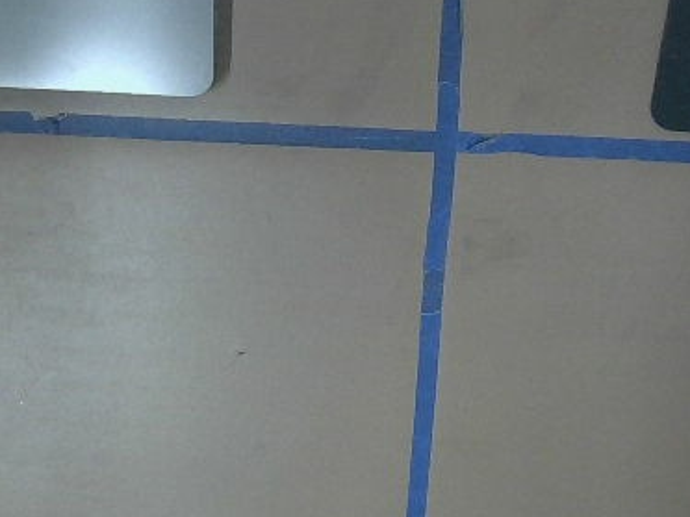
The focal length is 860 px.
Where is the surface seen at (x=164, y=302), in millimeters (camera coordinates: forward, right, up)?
(425, -89, -22)

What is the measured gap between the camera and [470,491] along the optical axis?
44.9cm

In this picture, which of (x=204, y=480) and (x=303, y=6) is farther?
(x=204, y=480)

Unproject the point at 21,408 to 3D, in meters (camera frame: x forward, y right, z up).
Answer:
(0.442, -0.165, -0.077)

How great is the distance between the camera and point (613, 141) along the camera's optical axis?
398mm

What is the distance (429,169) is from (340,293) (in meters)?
0.074

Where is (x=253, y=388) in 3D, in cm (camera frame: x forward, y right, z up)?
(43.6, -4.6, -6.6)

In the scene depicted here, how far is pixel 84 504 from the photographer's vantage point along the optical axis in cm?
45.6

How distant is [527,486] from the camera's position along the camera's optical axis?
0.448 metres

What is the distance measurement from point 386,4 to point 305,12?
0.119 ft

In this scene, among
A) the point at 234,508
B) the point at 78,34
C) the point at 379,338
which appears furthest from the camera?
the point at 234,508

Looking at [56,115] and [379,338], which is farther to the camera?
[379,338]

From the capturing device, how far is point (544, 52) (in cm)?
38.9

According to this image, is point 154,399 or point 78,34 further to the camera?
point 154,399

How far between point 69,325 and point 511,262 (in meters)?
0.219

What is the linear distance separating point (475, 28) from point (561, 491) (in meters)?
0.240

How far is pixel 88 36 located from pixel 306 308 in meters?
0.160

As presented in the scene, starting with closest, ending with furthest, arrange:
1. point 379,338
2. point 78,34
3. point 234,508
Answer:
point 78,34
point 379,338
point 234,508

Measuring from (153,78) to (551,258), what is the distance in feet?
0.668

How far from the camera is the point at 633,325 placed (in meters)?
0.423

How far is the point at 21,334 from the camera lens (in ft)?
1.412

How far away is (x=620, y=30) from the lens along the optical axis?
385 millimetres

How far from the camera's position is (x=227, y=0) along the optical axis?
38.4cm
